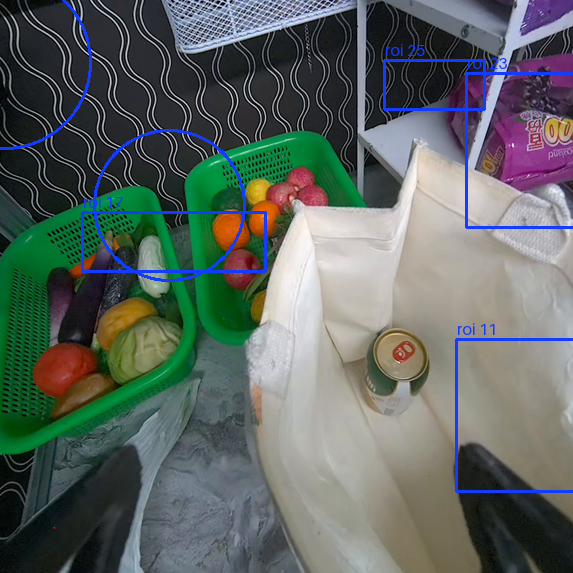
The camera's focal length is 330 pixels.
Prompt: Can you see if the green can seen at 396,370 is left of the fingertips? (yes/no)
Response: No

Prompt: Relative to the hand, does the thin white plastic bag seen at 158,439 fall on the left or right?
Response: Left

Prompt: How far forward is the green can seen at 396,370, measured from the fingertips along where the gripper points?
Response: 19.7 centimeters

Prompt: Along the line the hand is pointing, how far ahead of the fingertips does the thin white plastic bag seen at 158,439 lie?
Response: 22.6 centimeters

